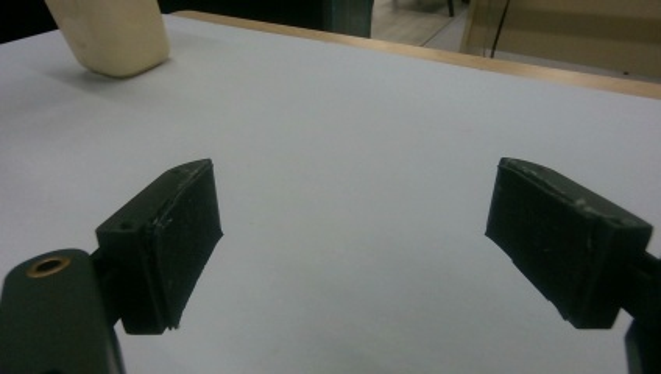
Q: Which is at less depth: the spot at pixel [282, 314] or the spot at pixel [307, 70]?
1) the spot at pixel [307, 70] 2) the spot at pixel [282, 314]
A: 2
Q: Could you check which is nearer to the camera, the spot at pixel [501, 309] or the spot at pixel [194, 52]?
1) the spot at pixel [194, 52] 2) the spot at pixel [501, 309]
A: 2
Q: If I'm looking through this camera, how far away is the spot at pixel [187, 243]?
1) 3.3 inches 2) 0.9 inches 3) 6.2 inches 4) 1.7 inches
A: 1
